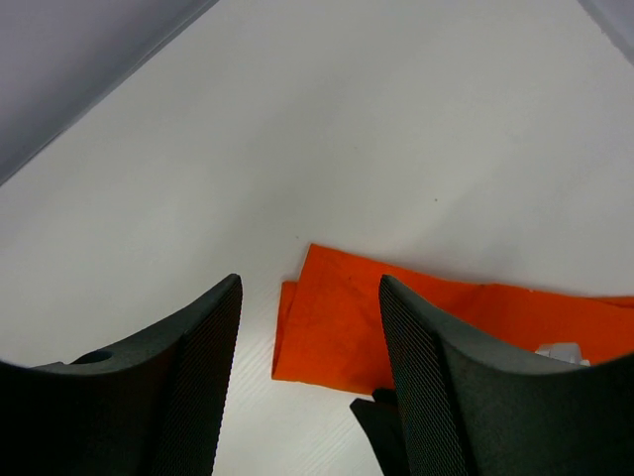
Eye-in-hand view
Point (60, 147) sits 15.1 inches from the camera.
Along the camera's viewing axis, point (613, 398) is 1.6 inches out.
From where the picture was taken, point (268, 36) is about 15.9 inches away.
